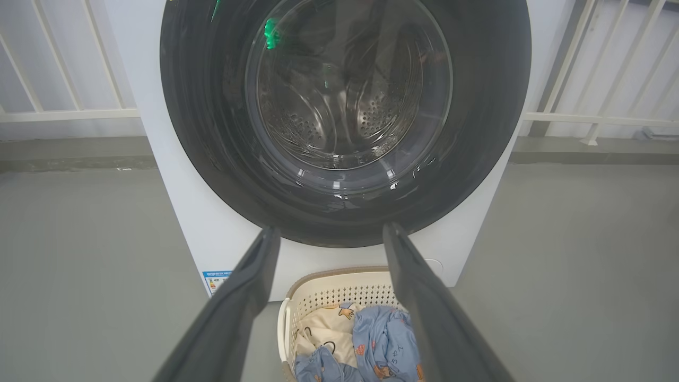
Measured from the camera, the point at (155, 140) is 0.373m away.
The distance from the point at (207, 93) to the point at (390, 118) is 0.273m.
Looking through the camera, the point at (115, 161) is about 1.096m away.
In camera coordinates, the point at (235, 116) has a depth of 0.363m.
The vector from the point at (137, 295) to the point at (365, 85) has a length of 0.715m.
Looking at the point at (390, 118) and the point at (207, 93), the camera sits closer to the point at (207, 93).
The point at (137, 295) has a depth from the camera of 0.627m.
The depth of the point at (365, 85) is 0.409m.
